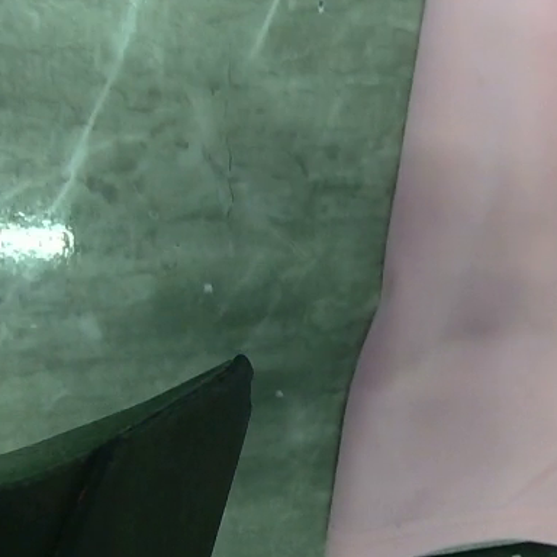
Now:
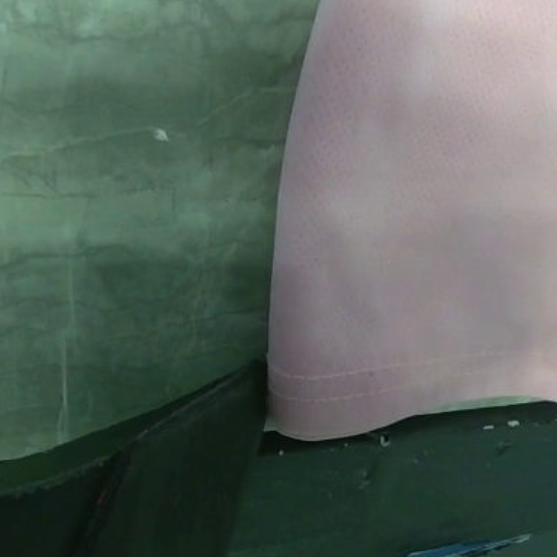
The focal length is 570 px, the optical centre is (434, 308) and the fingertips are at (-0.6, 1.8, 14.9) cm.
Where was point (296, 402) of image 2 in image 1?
[346, 548]
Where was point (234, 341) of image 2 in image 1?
[314, 509]
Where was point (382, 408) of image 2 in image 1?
[407, 549]
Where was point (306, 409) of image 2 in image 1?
[353, 553]
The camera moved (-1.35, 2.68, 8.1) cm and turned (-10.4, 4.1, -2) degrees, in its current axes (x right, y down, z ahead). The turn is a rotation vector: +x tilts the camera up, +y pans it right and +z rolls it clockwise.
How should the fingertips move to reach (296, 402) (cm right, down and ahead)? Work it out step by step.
In image 1: (346, 548)
Lens distortion: too large to triangulate
Depth ≈ 15.0 cm
Right of the camera = (x - centre x) * depth / focal length = (296 - 434) * 15.0 / 570 = -3.6 cm
Down from the camera = (y - centre y) * depth / focal length = (402 - 308) * 15.0 / 570 = 2.5 cm
Offset = (right, down, depth) - fingertips = (-3.6, 2.5, 15.0) - (-0.6, 1.8, 14.9) = (-3.0, 0.7, 0.1) cm
Is that point where the fingertips would close? maybe
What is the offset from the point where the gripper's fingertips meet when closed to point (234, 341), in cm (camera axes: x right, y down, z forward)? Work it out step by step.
In image 1: (314, 509)
Lens distortion: small
Corrected for the turn = (314, 509) rotated by (10.4, -4.1, 2) degrees = (272, 396)
Shift in y = 396 - 341 = 55 px
Pixels from centre = 396 - 308 = 88 px
Depth = (focal length * move down - pixels from centre * move ahead) / shift = (570 * 2.68 - 88 * 8.1) / 55 = (1527.6 - 712.8) / 55 = 814.8 / 55 = 14.8 cm
Right of the camera = (x - centre x) * depth / focal length = (234 - 434) * 14.8 / 570 = -5.2 cm
Down from the camera = (y - centre y) * depth / focal length = (341 - 308) * 14.8 / 570 = 0.9 cm
Offset = (right, down, depth) - fingertips = (-5.2, 0.9, 14.8) - (-0.6, 1.8, 14.9) = (-4.6, -0.9, -0.1) cm
Is that point where the fingertips would close? maybe
